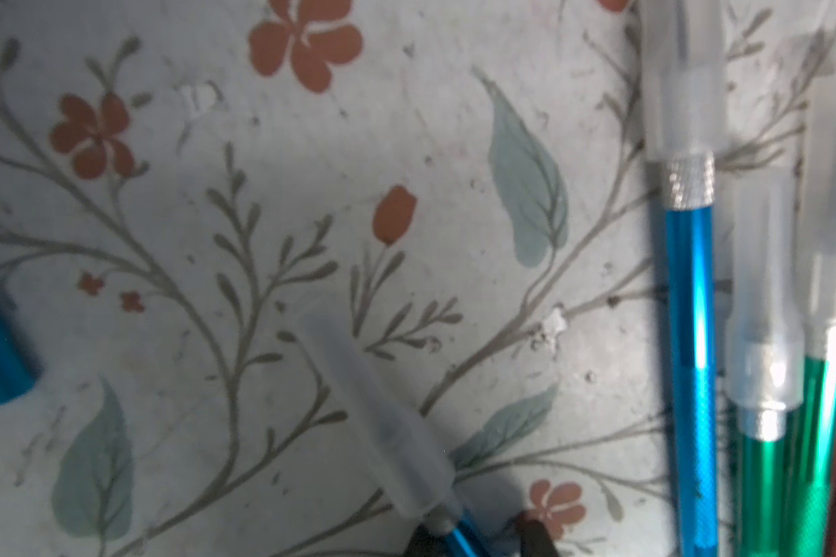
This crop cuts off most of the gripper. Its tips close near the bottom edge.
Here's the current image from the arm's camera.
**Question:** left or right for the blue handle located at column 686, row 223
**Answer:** Pretty sure it's right.

